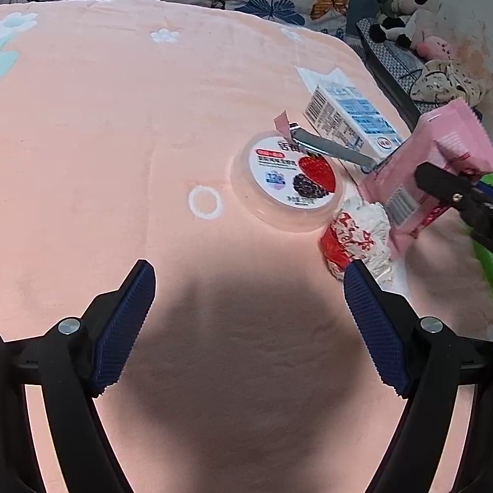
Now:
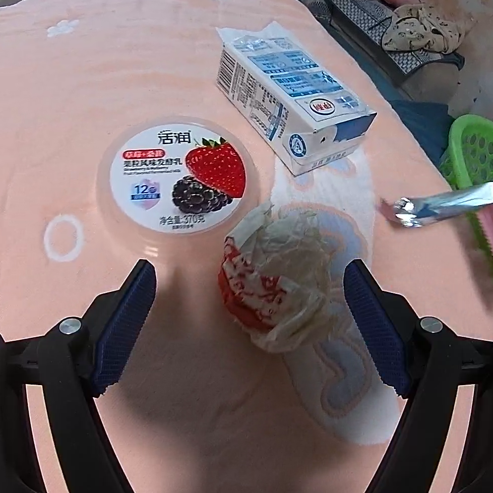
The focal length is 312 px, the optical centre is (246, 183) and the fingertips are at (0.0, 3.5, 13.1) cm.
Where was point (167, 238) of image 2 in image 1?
[291, 210]
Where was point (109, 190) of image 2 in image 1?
[250, 173]
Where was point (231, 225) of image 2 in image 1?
[328, 208]
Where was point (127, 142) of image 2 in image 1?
[257, 143]
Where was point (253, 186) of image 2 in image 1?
[339, 187]
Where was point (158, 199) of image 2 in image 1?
[284, 185]
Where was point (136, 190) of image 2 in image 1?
[269, 176]
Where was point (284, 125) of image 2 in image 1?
[358, 151]
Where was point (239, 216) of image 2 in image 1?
[333, 204]
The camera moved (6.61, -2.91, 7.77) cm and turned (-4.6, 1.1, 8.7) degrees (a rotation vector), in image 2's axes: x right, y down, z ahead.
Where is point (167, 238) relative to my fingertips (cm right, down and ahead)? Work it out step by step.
Match in image 1: (291, 210)
Lens distortion: small
Without the rotation = (291, 210) rotated by (4.6, -1.1, -8.7) degrees = (286, 178)
Disparity in x = 286 - 167 = 119 px
Pixels from centre = 286 - 246 = 40 px
Depth = (focal length * move right - pixels from centre * move ahead) / disparity = (312 * 6.61 - 40 * 7.77) / 119 = (2062.32 - 310.8) / 119 = 1751.52 / 119 = 14.7 cm
Right of the camera ≈ -3.9 cm
Down from the camera ≈ 2.7 cm
Offset = (right, down, depth) - fingertips = (-3.9, 2.7, 14.7) - (0.0, 3.5, 13.1) = (-3.9, -0.8, 1.6) cm
Between the fingers? no
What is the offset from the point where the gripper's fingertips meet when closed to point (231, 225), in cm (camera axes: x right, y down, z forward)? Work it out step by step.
Match in image 1: (328, 208)
Lens distortion: small
Without the rotation = (328, 208) rotated by (4.6, -1.1, -8.7) degrees = (322, 171)
Disparity in x = 322 - 231 = 91 px
Pixels from centre = 322 - 246 = 76 px
Depth = (focal length * move right - pixels from centre * move ahead) / disparity = (312 * 6.61 - 76 * 7.77) / 91 = (2062.32 - 590.52) / 91 = 1471.8 / 91 = 16.2 cm
Right of the camera = (x - centre x) * depth / focal length = (231 - 246) * 16.2 / 312 = -0.8 cm
Down from the camera = (y - centre y) * depth / focal length = (225 - 183) * 16.2 / 312 = 2.2 cm
Offset = (right, down, depth) - fingertips = (-0.8, 2.2, 16.2) - (0.0, 3.5, 13.1) = (-0.8, -1.3, 3.1) cm
Between the fingers? no
